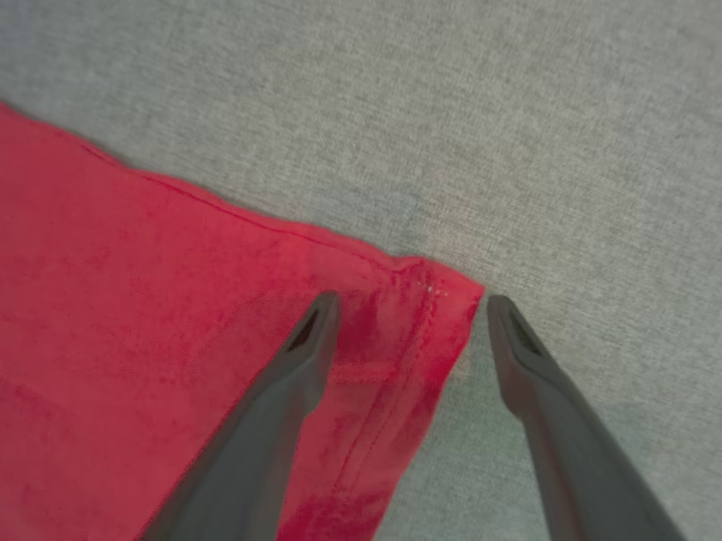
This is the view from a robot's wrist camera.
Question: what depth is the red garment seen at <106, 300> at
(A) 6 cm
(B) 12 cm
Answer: B

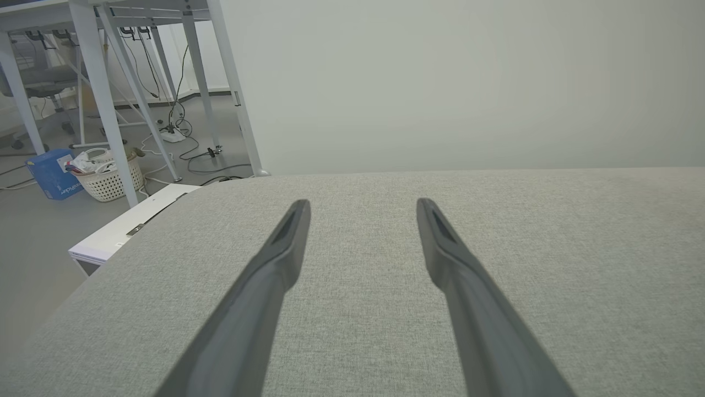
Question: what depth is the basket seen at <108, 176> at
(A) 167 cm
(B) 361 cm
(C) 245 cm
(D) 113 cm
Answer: D

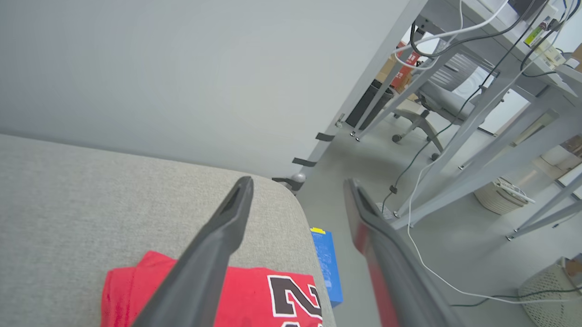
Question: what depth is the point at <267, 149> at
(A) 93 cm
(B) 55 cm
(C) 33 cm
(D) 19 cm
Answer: B

